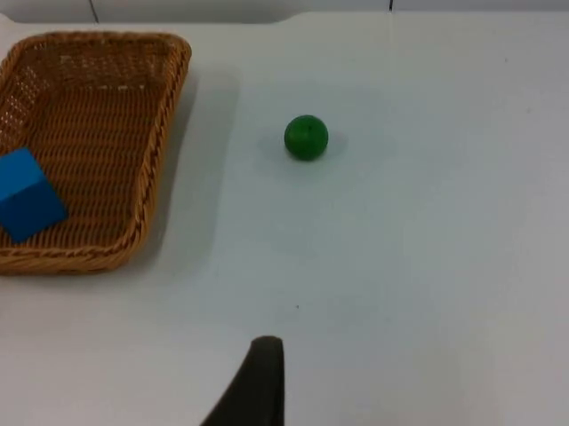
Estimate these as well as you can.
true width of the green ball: 42 mm
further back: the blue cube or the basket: The basket
